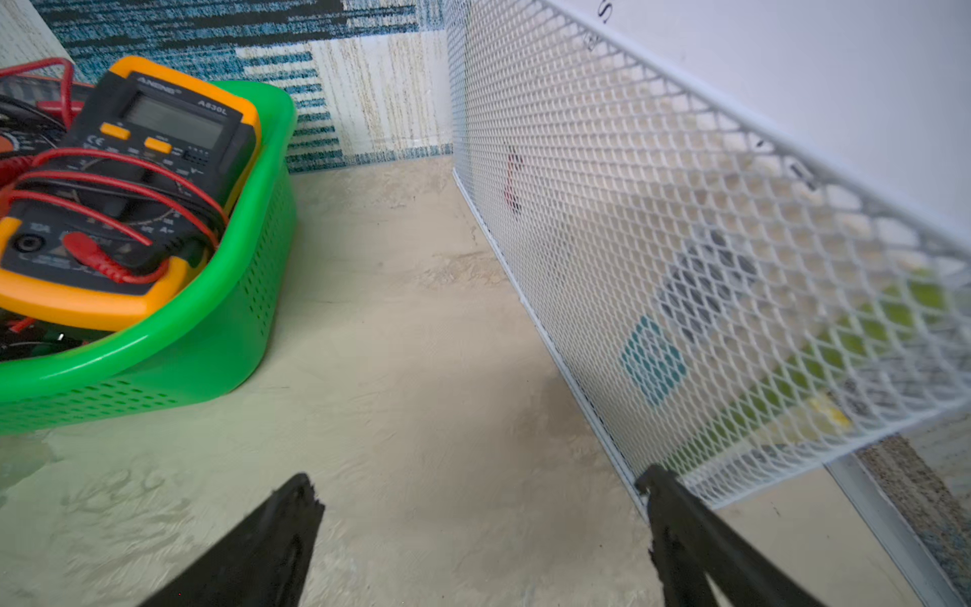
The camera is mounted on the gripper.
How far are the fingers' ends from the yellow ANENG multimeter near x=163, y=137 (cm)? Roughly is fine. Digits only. 23
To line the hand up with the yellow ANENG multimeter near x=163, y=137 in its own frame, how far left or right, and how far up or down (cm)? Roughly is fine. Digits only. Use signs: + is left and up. [17, 8]
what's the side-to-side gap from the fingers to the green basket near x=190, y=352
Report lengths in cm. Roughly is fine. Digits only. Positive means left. 15
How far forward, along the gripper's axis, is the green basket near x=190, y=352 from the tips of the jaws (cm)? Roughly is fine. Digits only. 8
